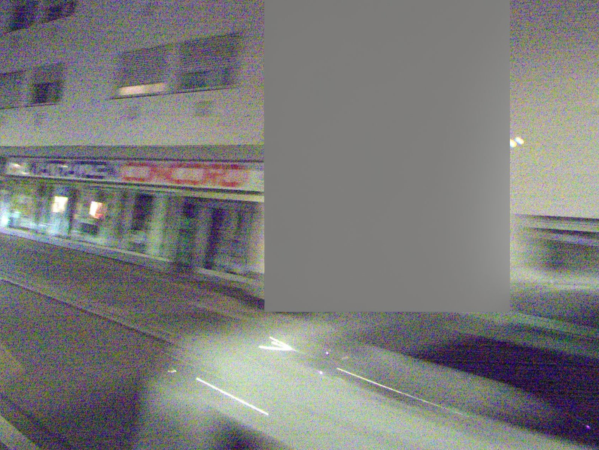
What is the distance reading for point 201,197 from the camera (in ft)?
35.1

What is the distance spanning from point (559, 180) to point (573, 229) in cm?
68

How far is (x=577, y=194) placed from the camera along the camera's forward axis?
197 inches

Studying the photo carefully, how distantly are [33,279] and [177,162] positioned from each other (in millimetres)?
5101

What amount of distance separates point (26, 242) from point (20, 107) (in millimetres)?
4561

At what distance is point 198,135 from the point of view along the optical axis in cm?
906

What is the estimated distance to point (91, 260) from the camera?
11.1 meters

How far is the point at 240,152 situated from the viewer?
902 centimetres

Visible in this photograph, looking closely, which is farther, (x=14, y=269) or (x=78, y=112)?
(x=78, y=112)

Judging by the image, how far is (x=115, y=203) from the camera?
1255cm

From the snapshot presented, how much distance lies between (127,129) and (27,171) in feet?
24.6

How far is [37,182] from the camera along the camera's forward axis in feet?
48.7

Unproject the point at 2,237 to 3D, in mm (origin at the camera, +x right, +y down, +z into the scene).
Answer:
(-11279, 446, 13895)

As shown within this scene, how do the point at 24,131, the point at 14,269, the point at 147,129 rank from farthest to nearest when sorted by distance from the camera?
1. the point at 24,131
2. the point at 147,129
3. the point at 14,269

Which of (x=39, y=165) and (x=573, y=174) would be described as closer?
(x=573, y=174)

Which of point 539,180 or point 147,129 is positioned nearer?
point 539,180

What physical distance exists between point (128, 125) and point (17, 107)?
20.5 ft

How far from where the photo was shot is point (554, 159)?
519cm

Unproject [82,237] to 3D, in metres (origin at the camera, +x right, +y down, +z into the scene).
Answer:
(-8.09, 0.45, 13.68)

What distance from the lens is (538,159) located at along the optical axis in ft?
17.4

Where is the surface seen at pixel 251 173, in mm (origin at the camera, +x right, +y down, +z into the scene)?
(-1274, -1298, 9826)

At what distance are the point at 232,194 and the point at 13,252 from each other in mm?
6402

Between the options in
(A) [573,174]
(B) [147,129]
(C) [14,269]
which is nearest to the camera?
(A) [573,174]
